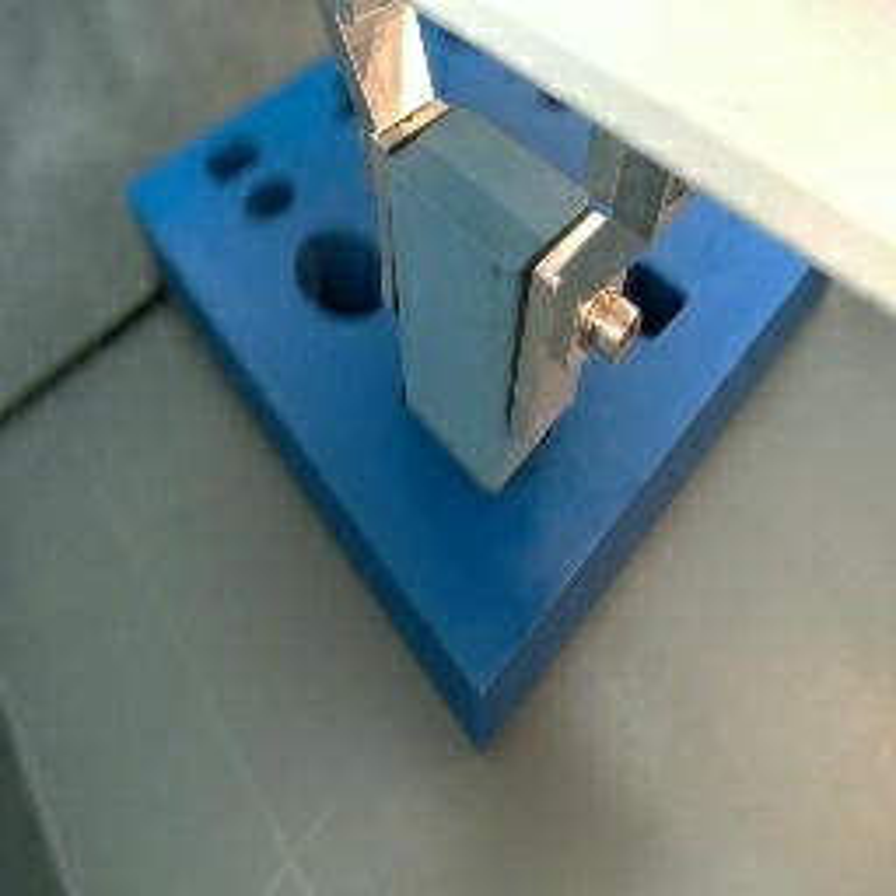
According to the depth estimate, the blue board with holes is 0.224 meters from the camera.
